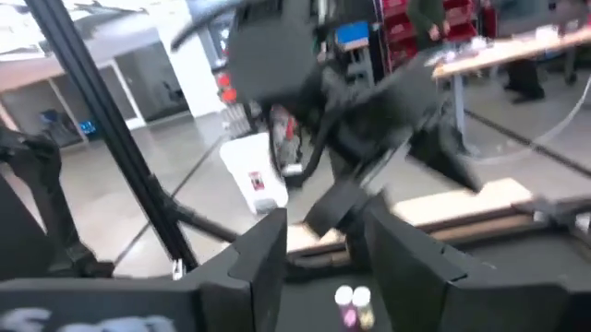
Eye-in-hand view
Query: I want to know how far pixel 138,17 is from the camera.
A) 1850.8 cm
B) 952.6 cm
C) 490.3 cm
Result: C
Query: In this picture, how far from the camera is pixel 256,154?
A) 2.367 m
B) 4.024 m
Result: A
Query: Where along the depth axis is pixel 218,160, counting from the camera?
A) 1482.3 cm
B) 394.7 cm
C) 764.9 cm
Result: B
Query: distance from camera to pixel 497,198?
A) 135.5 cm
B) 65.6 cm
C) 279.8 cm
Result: B
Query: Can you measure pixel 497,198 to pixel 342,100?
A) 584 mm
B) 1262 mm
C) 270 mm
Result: A
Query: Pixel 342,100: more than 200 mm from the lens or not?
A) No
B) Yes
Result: B
